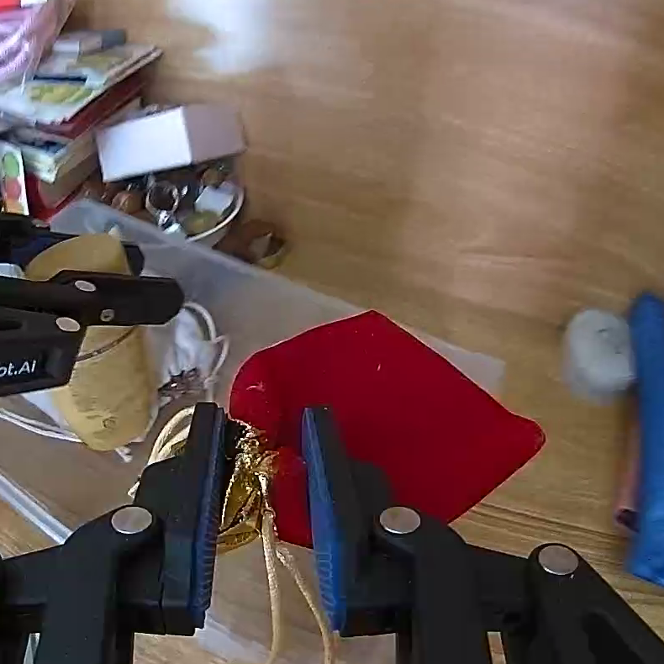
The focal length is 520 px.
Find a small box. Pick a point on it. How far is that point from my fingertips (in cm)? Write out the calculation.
Where the fingertips would meet: pixel (262, 435), depth ≈ 12.9 cm
Small box: pixel (197, 131), depth ≈ 29.8 cm
Forward = object depth − fingertip depth = 29.8 − 12.9 = 16.9 cm
Right of the fingertips ≈ -3.7 cm
Down from the fingertips ≈ -13.3 cm
Distance = √(forward² + right² + down²) = √(16.9² + (-3.7)² + (-13.3)²) = 21.8 cm
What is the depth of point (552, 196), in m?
0.286
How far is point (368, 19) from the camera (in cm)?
27.0
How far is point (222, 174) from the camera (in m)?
0.348
